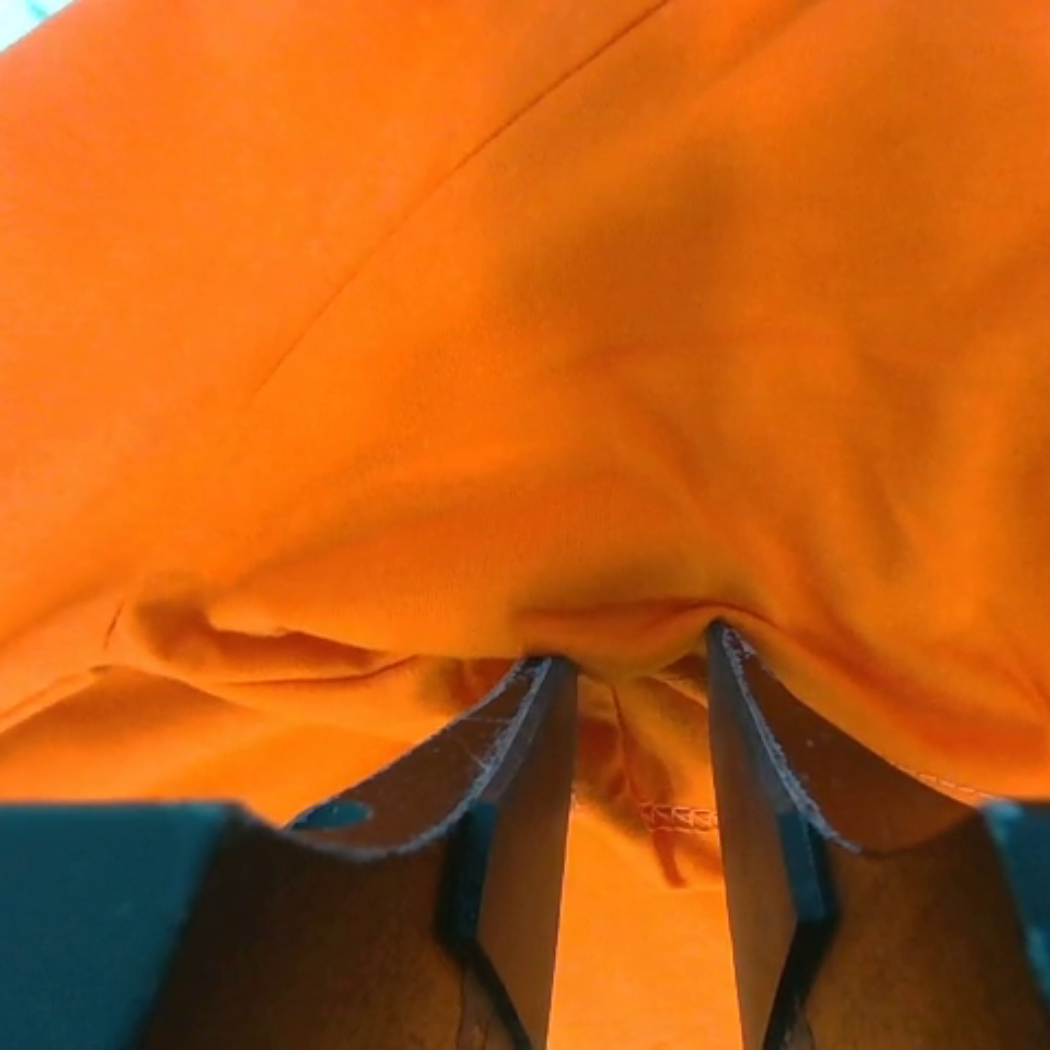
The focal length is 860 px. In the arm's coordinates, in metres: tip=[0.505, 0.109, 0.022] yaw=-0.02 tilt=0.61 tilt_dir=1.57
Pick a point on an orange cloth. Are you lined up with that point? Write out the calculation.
Orange cloth: at (416, 344)
Spot straight below the gripper: (641, 646)
Error right in the picture ≈ -0.032 m
Error up in the picture ≈ 0.052 m
Picture right, in the arm's axes = (cos(yaw), sin(yaw)) = (cos(-0.02), sin(-0.02)) = (1.000, -0.020)
Picture up, in the arm's axes = (-sin(yaw), cos(yaw)) = (0.020, 1.000)
Move = error right × picture right + error up × picture up = -0.032 × (1.000, -0.020) + 0.052 × (0.020, 1.000) = (-0.031, 0.053) m
Target = tip + move = (0.505, 0.109) + (-0.031, 0.053) = (0.474, 0.162) m
Length of the move = √((-0.031)² + 0.053²) = 0.061 m
Lined up (within 0.02 m)? 0.061 ≥ 0.02, so no
